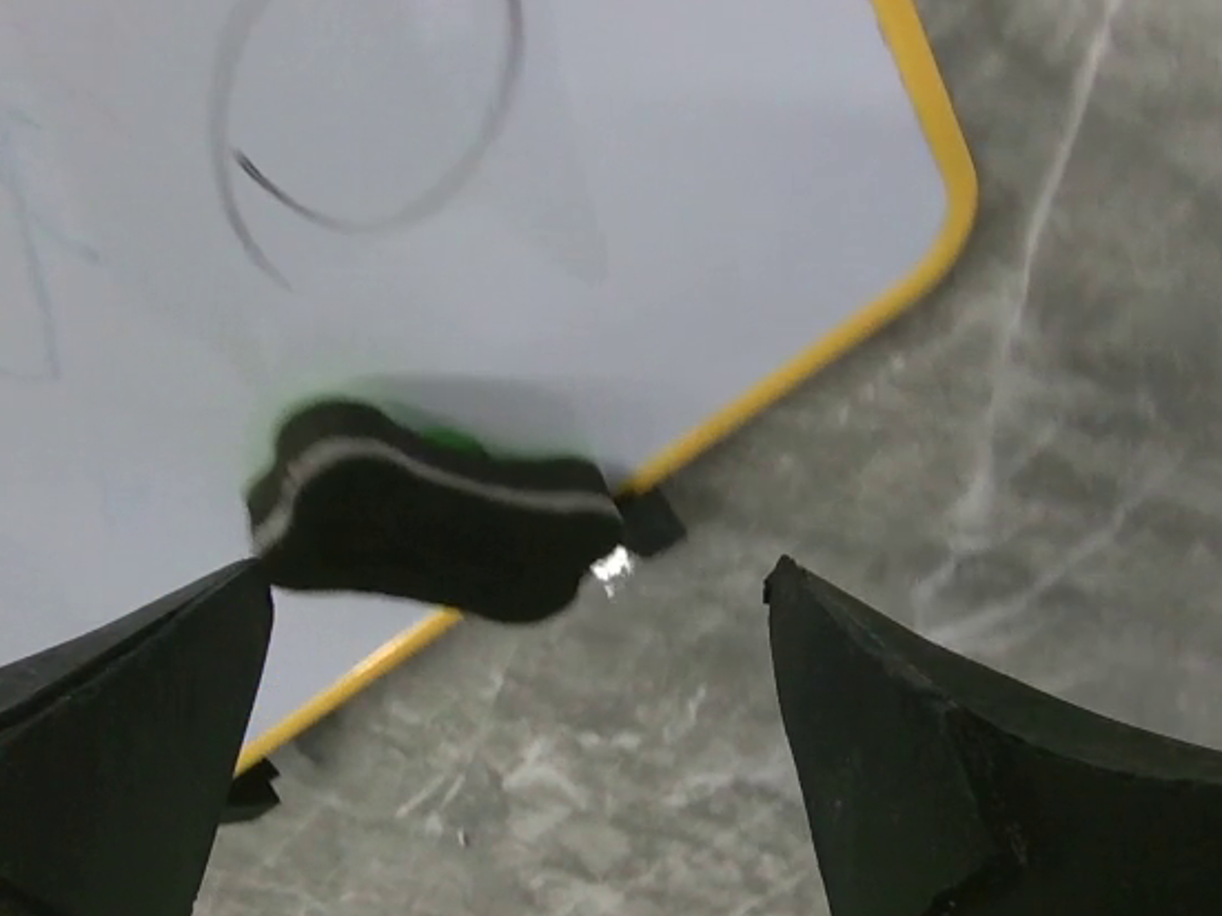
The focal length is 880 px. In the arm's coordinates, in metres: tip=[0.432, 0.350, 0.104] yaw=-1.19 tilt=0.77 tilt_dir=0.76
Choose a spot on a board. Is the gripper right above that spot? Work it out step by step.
Board: pixel (524, 196)
Going straight down, the gripper lands at: (567, 544)
Gap right in the image ≈ -0.006 m
Gap up in the image ≈ 0.067 m
Image right, in the arm's axes = (cos(yaw), sin(yaw)) = (cos(-1.19), sin(-1.19)) = (0.372, -0.928)
Image up, in the arm's axes = (-sin(yaw), cos(yaw)) = (0.928, 0.372)
Move = gap right × image right + gap up × image up = -0.006 × (0.372, -0.928) + 0.067 × (0.928, 0.372) = (0.060, 0.030) m
Target = tip + move = (0.432, 0.350) + (0.060, 0.030) = (0.492, 0.380) m
Length of the move = √(0.060² + 0.030²) = 0.067 m
Lined up (within 0.02 m)? 0.067 ≥ 0.02, so no
